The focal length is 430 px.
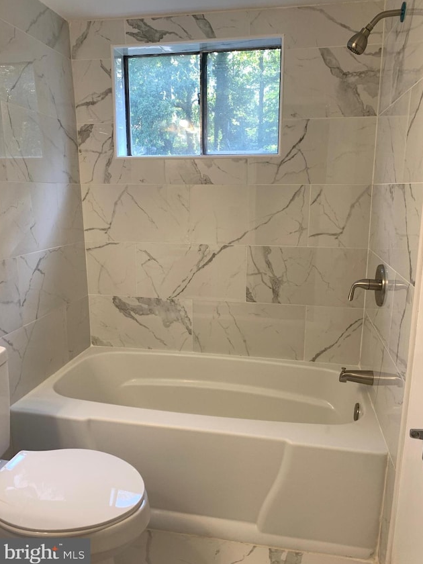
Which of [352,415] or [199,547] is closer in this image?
[199,547]

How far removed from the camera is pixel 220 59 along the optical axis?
7.72 feet

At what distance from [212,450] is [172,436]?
6.7 inches

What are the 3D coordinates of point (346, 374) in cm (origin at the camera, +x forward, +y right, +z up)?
(196, 62, -43)

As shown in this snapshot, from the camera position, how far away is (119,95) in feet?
7.90

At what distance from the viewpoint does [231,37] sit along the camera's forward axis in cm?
216

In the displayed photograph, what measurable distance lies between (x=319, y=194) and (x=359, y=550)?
1.61 meters

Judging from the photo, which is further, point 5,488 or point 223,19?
point 223,19

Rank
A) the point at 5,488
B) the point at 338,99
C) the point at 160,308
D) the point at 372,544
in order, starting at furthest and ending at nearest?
the point at 160,308, the point at 338,99, the point at 372,544, the point at 5,488

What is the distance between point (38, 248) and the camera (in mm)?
2066

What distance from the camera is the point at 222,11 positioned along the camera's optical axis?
2.13m

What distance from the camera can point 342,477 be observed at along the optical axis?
162 centimetres

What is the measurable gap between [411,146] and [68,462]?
1584 mm

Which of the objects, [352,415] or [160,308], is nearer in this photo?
[352,415]

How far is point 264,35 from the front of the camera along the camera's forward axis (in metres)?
2.12

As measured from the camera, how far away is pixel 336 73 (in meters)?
2.09

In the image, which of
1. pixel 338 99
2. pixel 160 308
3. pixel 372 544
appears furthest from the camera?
pixel 160 308

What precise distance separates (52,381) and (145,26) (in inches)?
74.8

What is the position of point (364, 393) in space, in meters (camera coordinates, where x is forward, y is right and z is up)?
(2.04, 0.74, -0.54)

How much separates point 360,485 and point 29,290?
64.9 inches

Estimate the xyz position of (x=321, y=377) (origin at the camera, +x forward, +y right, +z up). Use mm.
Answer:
(2309, 600, -519)

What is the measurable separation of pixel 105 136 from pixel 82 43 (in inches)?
19.4

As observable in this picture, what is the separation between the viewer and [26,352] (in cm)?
200
